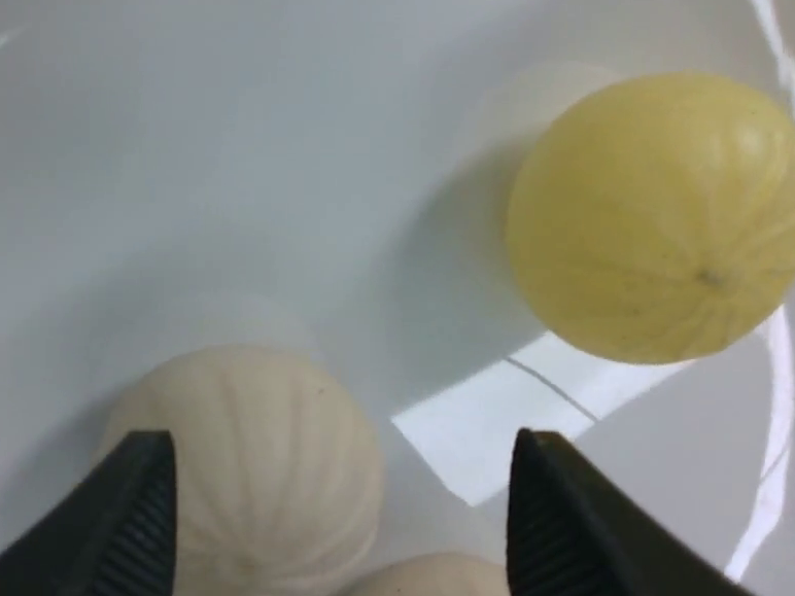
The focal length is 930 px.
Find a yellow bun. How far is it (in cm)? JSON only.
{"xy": [664, 213], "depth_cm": 15.0}
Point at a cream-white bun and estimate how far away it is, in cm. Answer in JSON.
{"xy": [262, 459], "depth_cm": 14.7}
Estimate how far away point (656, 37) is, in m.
0.19
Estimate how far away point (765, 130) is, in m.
0.15
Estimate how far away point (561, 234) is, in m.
0.16
